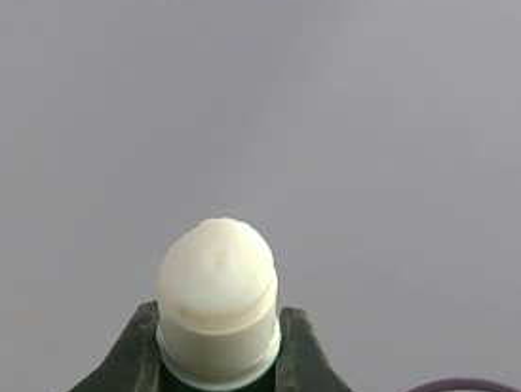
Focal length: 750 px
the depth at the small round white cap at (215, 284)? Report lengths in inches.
4.3 inches.
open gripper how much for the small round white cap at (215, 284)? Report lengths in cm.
1.7 centimetres.
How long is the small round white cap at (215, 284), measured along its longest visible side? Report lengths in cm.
2.6 centimetres.
